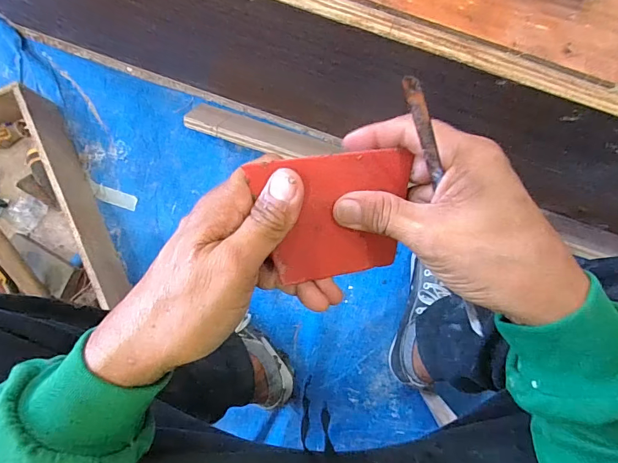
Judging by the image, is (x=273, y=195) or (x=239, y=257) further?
(x=273, y=195)

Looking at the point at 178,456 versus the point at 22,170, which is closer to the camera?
the point at 178,456

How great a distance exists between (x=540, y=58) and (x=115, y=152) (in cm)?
61.4

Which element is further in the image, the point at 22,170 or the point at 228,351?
the point at 22,170

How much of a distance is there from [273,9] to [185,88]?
361 mm

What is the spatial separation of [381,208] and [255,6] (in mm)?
250

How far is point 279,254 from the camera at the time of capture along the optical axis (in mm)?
256

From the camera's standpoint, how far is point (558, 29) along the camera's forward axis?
34.3 cm

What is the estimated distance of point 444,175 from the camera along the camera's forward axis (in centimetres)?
23.1

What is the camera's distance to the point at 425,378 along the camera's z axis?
0.576 metres

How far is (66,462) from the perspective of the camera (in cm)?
20.4

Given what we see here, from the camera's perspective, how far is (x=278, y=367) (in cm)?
60.8

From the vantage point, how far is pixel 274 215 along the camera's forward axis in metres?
0.225

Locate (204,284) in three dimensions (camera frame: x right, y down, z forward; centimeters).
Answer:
(-5.2, 2.7, 20.6)

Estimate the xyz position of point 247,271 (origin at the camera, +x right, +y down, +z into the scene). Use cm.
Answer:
(-3.2, 2.1, 21.3)

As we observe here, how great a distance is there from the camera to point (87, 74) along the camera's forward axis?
27.19 inches

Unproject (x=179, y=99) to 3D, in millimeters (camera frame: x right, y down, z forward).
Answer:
(-217, -222, 688)

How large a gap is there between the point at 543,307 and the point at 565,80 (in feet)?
0.779

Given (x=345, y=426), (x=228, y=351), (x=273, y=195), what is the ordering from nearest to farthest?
1. (x=273, y=195)
2. (x=228, y=351)
3. (x=345, y=426)

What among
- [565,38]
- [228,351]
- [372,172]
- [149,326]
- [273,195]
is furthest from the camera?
[228,351]

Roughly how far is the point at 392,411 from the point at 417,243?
51.2 cm

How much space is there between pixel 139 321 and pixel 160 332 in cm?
1.2

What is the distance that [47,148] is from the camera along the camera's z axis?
2.013ft
